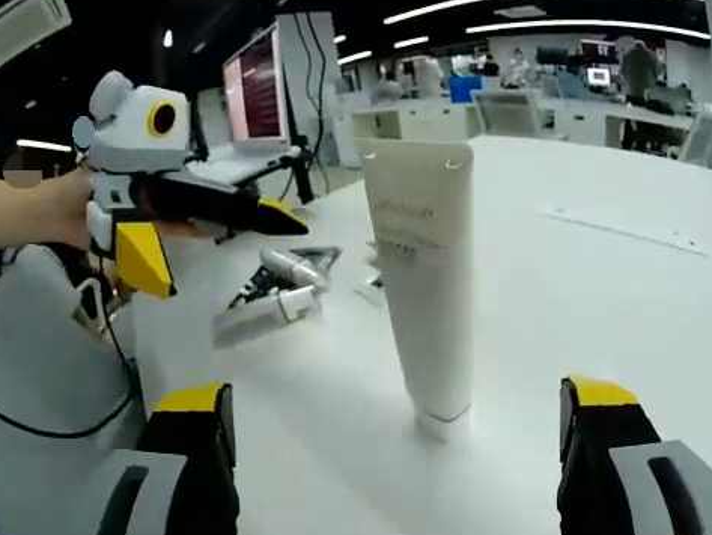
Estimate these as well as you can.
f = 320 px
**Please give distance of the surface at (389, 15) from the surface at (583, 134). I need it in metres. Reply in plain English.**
The actual distance between the surface at (389, 15) and the surface at (583, 134) is close to 4.619 metres.

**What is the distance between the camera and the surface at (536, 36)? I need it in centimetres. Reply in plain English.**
Measured from the camera, the surface at (536, 36) is 394.5 centimetres away.

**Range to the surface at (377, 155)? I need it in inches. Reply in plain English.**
From where the picture was taken, the surface at (377, 155) is about 5.0 inches away.

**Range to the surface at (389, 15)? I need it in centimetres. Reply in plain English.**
The surface at (389, 15) lies at roughly 437.1 centimetres from the camera.

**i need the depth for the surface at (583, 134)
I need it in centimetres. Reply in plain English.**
From the viewpoint of this photo, the surface at (583, 134) is 164.2 centimetres away.

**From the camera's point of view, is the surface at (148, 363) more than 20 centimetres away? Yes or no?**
yes

